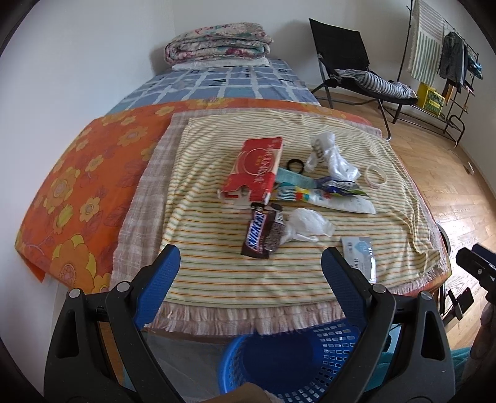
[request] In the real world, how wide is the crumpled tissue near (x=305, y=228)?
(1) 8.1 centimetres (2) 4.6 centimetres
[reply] 2
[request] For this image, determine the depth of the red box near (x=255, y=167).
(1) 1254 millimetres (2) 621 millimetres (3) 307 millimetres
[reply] 3
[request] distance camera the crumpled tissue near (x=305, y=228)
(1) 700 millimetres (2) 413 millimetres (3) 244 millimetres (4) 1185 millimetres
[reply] 3
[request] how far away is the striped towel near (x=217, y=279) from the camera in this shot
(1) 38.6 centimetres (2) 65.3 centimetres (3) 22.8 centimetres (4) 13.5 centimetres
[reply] 3
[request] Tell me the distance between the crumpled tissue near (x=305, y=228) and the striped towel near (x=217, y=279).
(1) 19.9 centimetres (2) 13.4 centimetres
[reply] 2
